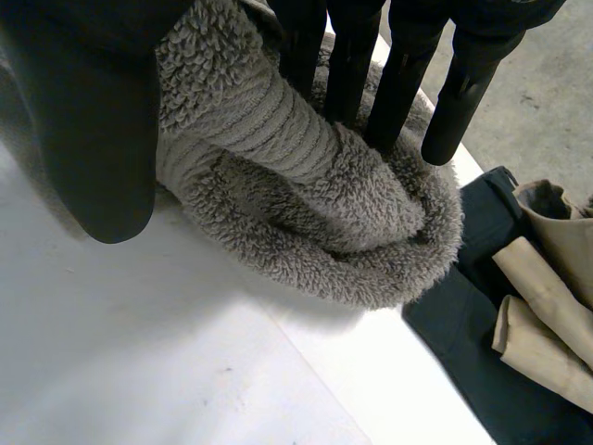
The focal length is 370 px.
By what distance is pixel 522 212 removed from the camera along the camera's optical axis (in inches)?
9.78

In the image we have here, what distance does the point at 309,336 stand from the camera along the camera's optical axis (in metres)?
0.16

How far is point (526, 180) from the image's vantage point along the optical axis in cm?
58.1

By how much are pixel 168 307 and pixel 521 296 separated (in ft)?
0.71

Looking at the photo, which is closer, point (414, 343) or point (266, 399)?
point (266, 399)

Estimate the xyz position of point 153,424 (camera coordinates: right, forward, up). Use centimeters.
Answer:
(-4.2, 11.0, -6.2)

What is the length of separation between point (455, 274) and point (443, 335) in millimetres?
39

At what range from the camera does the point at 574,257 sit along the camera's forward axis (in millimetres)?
212

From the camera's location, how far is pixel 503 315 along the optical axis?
224 mm

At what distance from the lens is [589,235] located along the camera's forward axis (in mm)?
201

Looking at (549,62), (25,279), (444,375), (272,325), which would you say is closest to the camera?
(25,279)

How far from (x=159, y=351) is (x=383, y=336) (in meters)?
0.12

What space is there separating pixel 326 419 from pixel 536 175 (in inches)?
23.01

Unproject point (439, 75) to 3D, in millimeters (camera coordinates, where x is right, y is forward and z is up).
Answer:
(231, 573, 227)

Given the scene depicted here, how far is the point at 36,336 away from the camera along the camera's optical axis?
100 mm

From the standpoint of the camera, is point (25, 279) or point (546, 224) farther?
point (546, 224)

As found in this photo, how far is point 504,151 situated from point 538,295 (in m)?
0.44

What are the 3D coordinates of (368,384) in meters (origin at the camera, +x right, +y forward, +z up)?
(0.035, 0.171, -0.077)

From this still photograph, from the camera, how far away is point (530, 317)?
22.0 centimetres

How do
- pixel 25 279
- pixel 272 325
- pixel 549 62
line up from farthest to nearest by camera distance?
pixel 549 62
pixel 272 325
pixel 25 279

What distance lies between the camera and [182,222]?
0.14 m

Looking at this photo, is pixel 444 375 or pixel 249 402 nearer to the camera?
pixel 249 402

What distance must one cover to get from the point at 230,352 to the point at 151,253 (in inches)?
1.81
